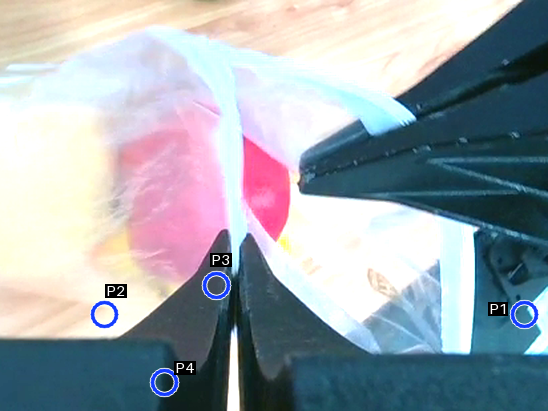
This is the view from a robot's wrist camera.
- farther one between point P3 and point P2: point P2
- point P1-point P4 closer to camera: point P4
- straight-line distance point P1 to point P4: 55.6 centimeters
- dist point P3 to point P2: 26.3 centimeters
